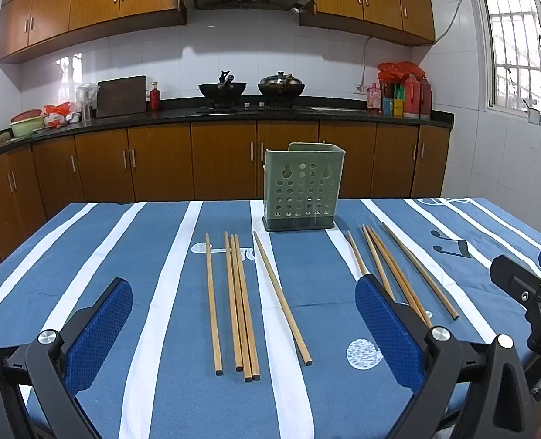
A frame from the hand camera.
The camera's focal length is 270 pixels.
[INFO] point (347,113) compared to point (398,328), nearer: point (398,328)
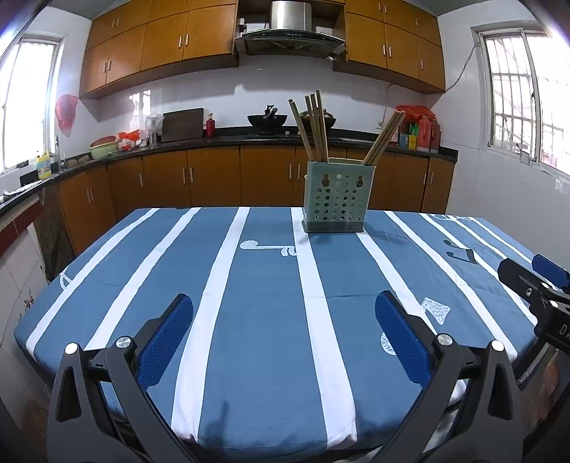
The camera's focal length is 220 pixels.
[INFO] point (316,391) compared to point (111,198), nearer: point (316,391)
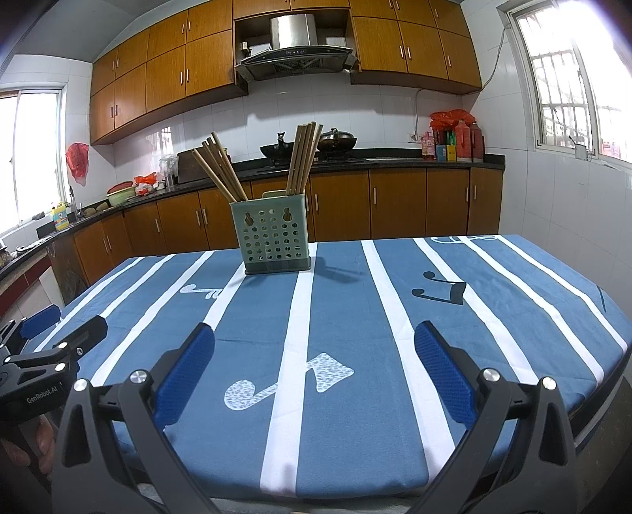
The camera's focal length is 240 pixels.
[INFO] point (275,164) compared to point (169,322), nearer: point (169,322)
